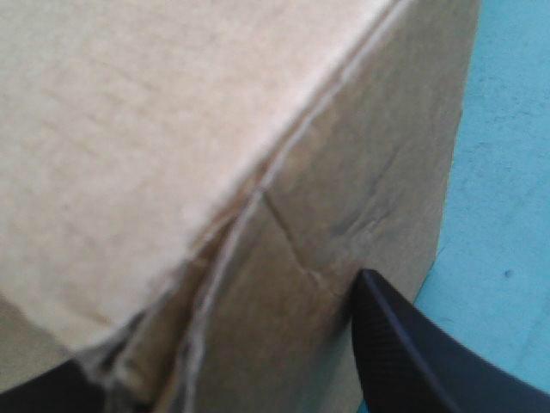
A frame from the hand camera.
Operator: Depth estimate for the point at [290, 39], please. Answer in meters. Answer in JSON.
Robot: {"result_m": 0.071}
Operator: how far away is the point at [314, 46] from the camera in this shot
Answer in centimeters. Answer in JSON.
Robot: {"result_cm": 6.9}
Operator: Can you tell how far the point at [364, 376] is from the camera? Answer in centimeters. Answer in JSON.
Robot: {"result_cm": 10.6}
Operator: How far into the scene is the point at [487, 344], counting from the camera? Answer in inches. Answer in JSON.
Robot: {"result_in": 7.9}
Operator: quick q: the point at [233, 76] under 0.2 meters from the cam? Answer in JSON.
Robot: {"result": true}
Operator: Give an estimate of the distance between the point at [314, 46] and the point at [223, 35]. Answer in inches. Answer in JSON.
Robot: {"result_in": 0.7}
